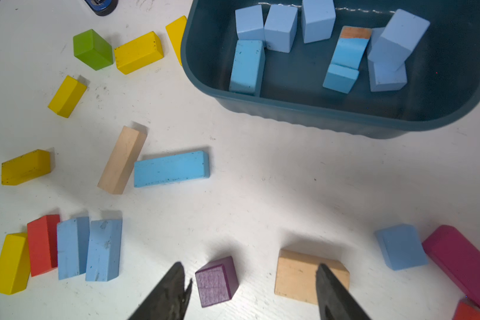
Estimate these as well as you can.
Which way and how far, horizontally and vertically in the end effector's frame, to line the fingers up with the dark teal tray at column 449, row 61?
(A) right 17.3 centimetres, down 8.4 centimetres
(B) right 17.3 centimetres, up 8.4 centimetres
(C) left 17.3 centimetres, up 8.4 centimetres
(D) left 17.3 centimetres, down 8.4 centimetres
B
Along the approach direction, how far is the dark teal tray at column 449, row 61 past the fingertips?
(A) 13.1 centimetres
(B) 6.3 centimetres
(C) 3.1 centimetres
A
